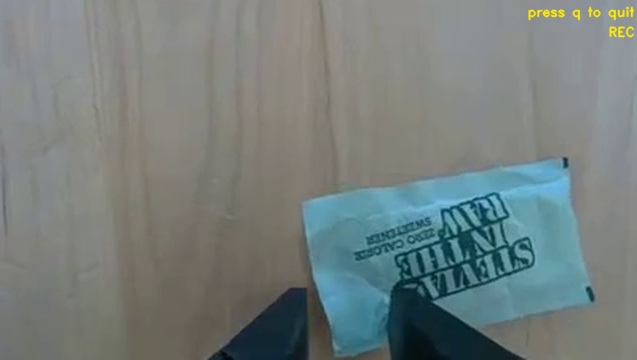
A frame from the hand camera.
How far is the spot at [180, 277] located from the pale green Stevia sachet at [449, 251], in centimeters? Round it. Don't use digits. Six centimetres.
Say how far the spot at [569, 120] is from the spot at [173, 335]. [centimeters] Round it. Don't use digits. Ten centimetres.
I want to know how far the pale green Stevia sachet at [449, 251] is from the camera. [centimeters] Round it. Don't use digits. Eleven centimetres.
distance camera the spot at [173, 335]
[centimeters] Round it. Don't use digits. Ten centimetres.
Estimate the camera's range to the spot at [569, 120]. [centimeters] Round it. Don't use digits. Twelve centimetres.
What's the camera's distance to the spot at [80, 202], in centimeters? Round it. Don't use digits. Ten centimetres.
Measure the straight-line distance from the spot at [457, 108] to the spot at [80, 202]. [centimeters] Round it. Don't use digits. Eight centimetres.
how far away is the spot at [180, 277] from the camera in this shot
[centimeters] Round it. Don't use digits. Ten centimetres.
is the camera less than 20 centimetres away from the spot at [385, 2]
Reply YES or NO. YES.
